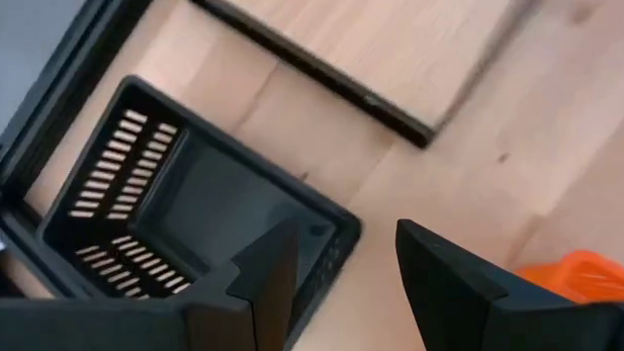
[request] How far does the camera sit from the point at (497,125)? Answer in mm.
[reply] Roughly 186 mm from the viewpoint.
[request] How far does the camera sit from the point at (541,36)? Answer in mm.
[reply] Roughly 184 mm from the viewpoint.
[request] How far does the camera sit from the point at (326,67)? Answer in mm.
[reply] Roughly 169 mm from the viewpoint.
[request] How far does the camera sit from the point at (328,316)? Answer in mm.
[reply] Roughly 201 mm from the viewpoint.
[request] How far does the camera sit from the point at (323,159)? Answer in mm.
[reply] Roughly 209 mm from the viewpoint.
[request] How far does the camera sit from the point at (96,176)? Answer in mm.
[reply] Roughly 202 mm from the viewpoint.
